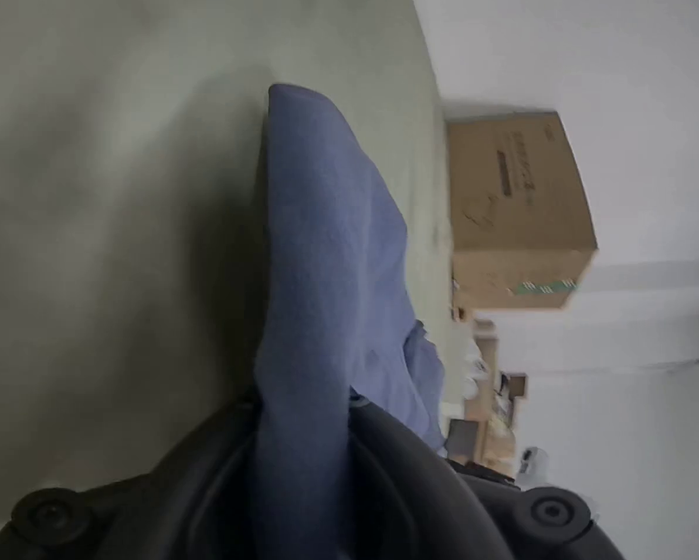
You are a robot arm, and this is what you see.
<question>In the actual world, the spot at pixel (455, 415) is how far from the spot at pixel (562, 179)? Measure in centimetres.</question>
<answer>~88.5 centimetres.</answer>
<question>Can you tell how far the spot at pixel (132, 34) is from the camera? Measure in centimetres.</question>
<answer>~6.3 centimetres.</answer>
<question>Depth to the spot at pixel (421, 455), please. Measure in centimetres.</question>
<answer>~7.0 centimetres.</answer>
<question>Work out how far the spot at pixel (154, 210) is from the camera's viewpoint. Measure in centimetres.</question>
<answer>~8.6 centimetres.</answer>
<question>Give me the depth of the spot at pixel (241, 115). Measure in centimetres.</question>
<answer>~11.6 centimetres.</answer>
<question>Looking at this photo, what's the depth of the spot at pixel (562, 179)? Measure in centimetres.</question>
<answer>~98.7 centimetres.</answer>
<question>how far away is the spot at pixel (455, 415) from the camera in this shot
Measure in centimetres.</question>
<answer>~108.5 centimetres.</answer>
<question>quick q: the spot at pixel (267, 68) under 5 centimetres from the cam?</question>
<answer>No.</answer>
